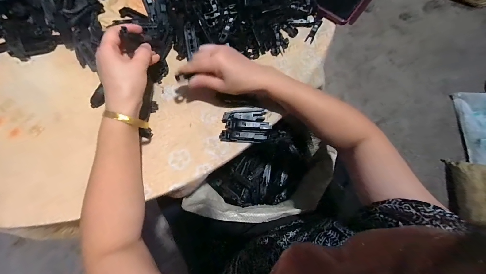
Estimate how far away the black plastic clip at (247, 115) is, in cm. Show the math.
Edge pixels: (223, 114), (266, 113)
Physical size ≈ 7.3 cm
Size in the image = √((266 − 223)² + (114 − 113)²) = 43 px
Focal length ≈ 230 px
Depth = focal length × physical size ÷ size in the image = 230 × 7.3 ÷ 43 = 39.0 cm
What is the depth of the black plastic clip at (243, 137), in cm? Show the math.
Edge pixels: (219, 135), (267, 138)
Physical size ≈ 8.0 cm
Size in the image = √((267 − 219)² + (138 − 135)²) = 48 px
Depth = focal length × physical size ÷ size in the image = 230 × 8.0 ÷ 48 = 38.3 cm
